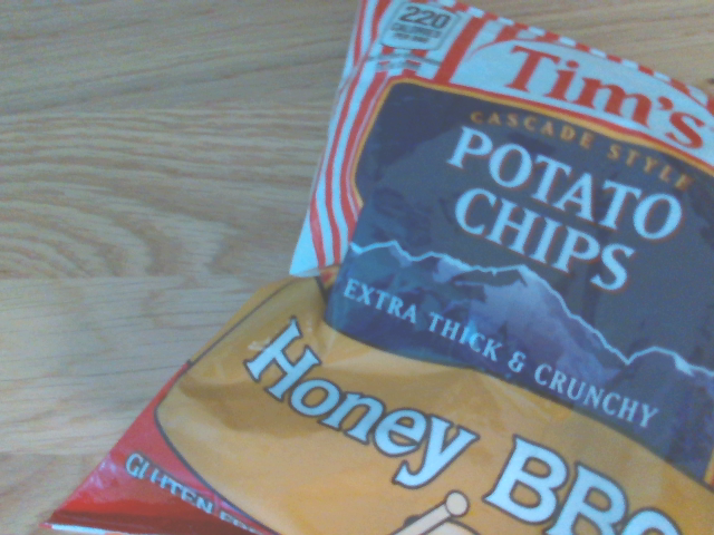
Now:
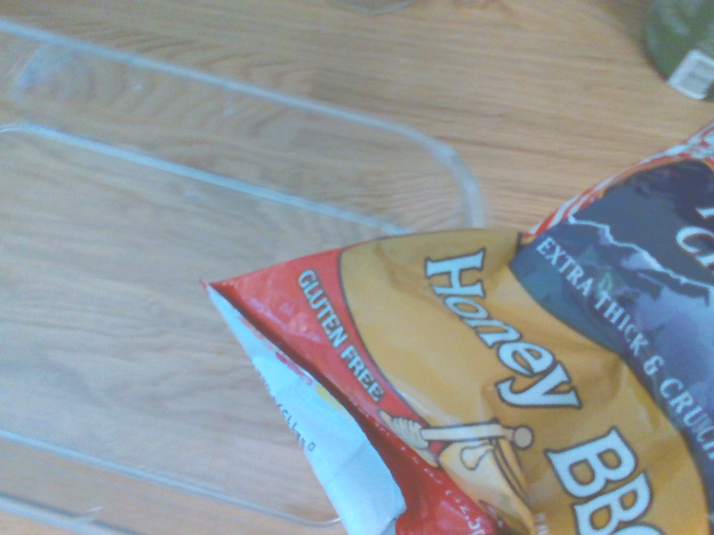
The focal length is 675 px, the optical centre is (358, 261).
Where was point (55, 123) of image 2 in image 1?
out of view
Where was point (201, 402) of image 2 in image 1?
out of view
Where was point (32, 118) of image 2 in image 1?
out of view
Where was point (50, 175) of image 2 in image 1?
out of view
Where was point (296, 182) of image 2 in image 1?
out of view
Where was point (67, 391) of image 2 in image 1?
out of view
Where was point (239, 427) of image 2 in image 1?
out of view
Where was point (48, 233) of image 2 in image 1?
out of view
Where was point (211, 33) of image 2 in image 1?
out of view
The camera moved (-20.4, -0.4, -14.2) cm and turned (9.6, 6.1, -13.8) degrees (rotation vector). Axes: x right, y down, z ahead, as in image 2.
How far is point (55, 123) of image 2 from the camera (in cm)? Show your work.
In image 1: out of view, so can't triangulate
Estimated depth ≈ 35.7 cm
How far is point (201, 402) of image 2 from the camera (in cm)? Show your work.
In image 1: out of view, so can't triangulate
Estimated depth ≈ 32.0 cm
